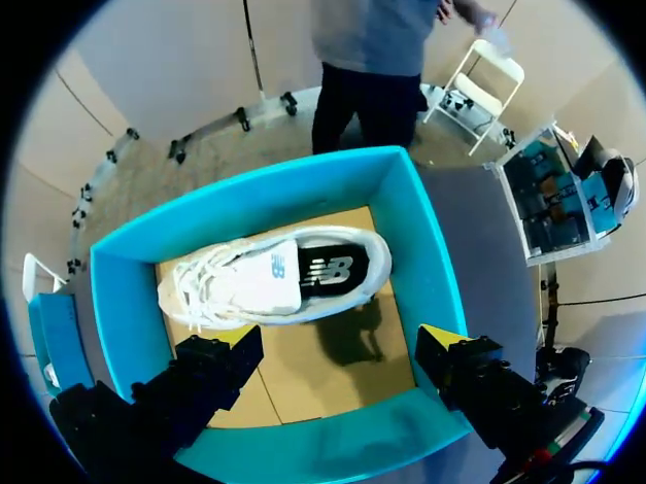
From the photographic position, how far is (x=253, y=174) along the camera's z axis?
0.165 m

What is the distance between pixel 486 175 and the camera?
340mm

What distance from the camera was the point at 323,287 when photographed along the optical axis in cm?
23.0

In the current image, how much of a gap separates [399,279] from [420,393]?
0.170 m

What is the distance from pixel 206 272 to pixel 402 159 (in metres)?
0.212

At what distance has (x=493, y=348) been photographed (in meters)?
0.060

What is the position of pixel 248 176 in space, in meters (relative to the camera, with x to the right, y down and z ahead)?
(-0.061, -0.053, 0.165)

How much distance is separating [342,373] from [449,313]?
0.568 ft

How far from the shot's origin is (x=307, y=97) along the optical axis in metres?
1.326

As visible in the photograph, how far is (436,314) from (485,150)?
6.141 feet

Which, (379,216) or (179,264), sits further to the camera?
(379,216)

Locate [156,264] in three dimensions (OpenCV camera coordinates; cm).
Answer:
(-27.3, 3.3, 27.5)

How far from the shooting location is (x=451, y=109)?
140.6 centimetres

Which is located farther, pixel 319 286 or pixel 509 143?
pixel 509 143

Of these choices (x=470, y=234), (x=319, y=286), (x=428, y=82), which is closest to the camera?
(x=319, y=286)

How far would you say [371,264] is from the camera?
0.564ft

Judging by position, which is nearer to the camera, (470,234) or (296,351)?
(296,351)

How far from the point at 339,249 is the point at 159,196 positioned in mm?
1480

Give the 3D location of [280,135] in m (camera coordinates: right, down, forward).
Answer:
(-0.276, -0.673, 1.240)

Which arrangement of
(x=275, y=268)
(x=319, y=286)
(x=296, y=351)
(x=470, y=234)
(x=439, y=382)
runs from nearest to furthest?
1. (x=439, y=382)
2. (x=275, y=268)
3. (x=319, y=286)
4. (x=296, y=351)
5. (x=470, y=234)

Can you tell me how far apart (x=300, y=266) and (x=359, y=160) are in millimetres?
129

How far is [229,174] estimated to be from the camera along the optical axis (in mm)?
1173

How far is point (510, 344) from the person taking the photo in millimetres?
263
